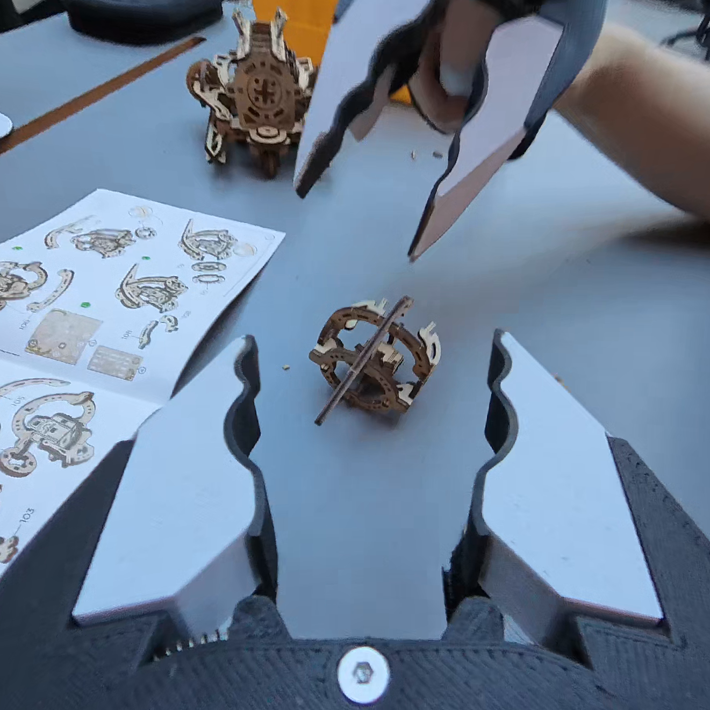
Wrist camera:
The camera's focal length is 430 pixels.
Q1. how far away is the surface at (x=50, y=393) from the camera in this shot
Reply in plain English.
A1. I'd estimate 20.2 cm.

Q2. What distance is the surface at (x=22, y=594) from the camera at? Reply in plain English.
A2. About 6.4 cm.

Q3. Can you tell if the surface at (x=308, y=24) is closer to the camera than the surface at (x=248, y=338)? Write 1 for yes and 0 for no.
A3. 0

